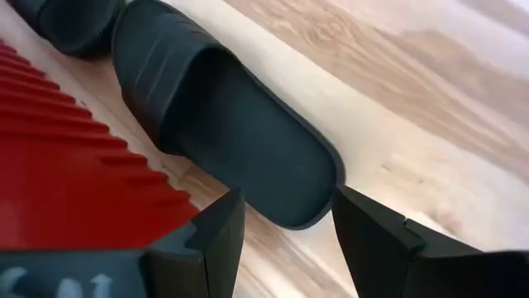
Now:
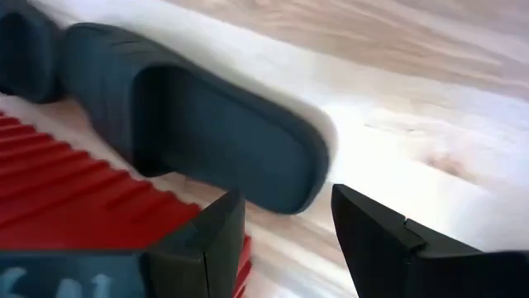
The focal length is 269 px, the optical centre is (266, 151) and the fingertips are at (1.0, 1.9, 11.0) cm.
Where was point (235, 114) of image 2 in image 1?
[271, 118]
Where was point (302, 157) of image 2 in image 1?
[324, 177]
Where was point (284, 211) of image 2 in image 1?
[284, 224]
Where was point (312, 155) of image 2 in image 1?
[334, 175]
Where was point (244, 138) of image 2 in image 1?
[271, 142]
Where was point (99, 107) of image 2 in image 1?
[144, 68]
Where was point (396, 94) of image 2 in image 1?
[417, 147]
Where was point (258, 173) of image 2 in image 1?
[272, 179]
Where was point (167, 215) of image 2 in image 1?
[152, 195]
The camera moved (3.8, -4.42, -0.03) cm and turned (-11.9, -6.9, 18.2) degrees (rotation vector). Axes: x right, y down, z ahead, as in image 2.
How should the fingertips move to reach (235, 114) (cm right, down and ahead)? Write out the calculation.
In image 1: (271, 118)
Lens distortion: small
Corrected for the turn = (271, 118) rotated by (11.9, 6.9, -18.2) degrees = (284, 54)
Disparity in y = 54 - 114 = -60 px
Pixels from centre = 54 - 151 = -97 px
Depth = (focal length * move down - pixels from centre * move ahead) / disparity = (269 * (-4.42) - (-97) * (-0.03)) / (-60) = (-1188.98 - 2.91) / (-60) = -1191.89 / (-60) = 19.9 cm
Right of the camera = (x - centre x) * depth / focal length = (235 - 266) * 19.9 / 269 = -2.3 cm
Down from the camera = (y - centre y) * depth / focal length = (114 - 151) * 19.9 / 269 = -2.7 cm
Offset = (right, down, depth) - fingertips = (-2.3, -2.7, 19.9) - (1.0, 1.9, 11.0) = (-3.3, -4.6, 8.9) cm
Between the fingers? no
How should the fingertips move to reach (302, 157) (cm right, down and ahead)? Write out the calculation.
In image 1: (324, 177)
Lens distortion: small
Corrected for the turn = (324, 177) rotated by (11.9, 6.9, -18.2) degrees = (356, 96)
Disparity in y = 96 - 157 = -61 px
Pixels from centre = 96 - 151 = -55 px
Depth = (focal length * move down - pixels from centre * move ahead) / disparity = (269 * (-4.42) - (-55) * (-0.03)) / (-61) = (-1188.98 - 1.65) / (-61) = -1190.63 / (-61) = 19.5 cm
Right of the camera = (x - centre x) * depth / focal length = (302 - 266) * 19.5 / 269 = 2.6 cm
Down from the camera = (y - centre y) * depth / focal length = (157 - 151) * 19.5 / 269 = 0.4 cm
Offset = (right, down, depth) - fingertips = (2.6, 0.4, 19.5) - (1.0, 1.9, 11.0) = (1.6, -1.5, 8.5) cm
Between the fingers? no
